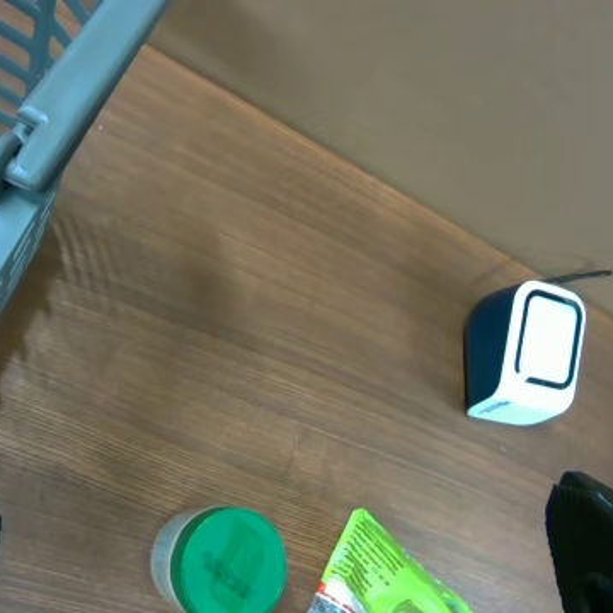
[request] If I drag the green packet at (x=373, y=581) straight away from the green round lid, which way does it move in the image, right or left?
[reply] Right
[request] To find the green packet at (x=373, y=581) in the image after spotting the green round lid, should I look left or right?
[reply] Right
